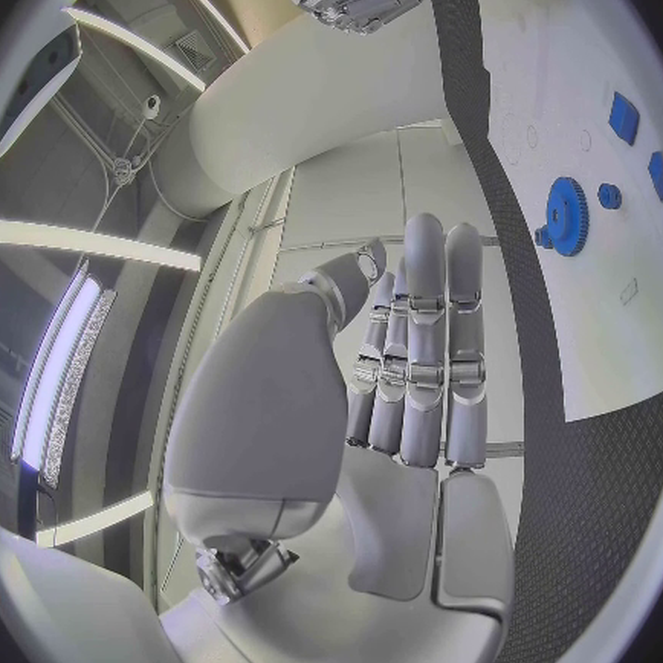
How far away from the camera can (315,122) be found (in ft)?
3.214

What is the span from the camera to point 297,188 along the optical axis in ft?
4.727

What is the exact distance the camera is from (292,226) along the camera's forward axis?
52.00 inches

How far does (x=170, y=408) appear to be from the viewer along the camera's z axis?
1127 millimetres

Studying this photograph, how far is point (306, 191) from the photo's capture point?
4.569 feet

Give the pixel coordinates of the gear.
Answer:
[565,213]

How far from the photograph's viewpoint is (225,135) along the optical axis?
0.985 meters

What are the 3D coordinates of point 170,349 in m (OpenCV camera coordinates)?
(-1.115, 0.102, 1.186)

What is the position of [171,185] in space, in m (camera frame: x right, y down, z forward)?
(-1.220, -0.890, 1.161)

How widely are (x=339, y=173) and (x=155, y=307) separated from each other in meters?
1.582

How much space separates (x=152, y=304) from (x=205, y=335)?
18.15 inches

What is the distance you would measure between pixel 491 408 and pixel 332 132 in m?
1.429

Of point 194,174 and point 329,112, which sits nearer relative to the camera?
point 329,112

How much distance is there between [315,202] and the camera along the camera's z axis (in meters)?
1.327

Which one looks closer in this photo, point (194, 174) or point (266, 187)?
point (194, 174)

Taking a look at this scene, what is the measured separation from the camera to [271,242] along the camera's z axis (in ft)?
5.480

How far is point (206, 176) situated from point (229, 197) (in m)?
0.249

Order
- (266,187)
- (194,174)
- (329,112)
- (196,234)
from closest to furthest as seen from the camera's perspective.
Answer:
(329,112)
(194,174)
(196,234)
(266,187)
